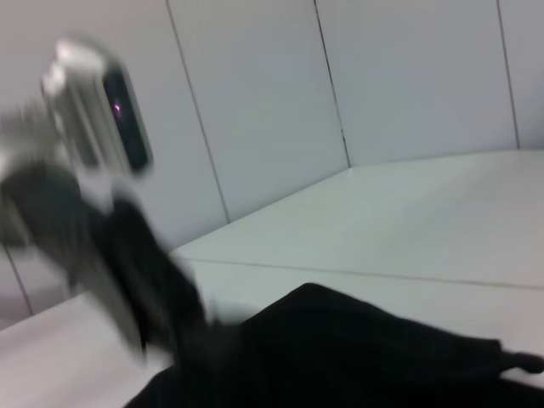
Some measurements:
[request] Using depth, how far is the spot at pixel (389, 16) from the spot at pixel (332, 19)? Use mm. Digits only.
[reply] 146
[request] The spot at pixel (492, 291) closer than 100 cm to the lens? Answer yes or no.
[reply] Yes.
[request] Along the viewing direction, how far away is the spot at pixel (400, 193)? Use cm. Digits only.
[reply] 92.4
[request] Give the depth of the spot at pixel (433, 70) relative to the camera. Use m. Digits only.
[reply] 1.089
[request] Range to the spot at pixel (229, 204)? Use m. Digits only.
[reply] 1.057
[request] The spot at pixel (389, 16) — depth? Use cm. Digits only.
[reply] 111.4
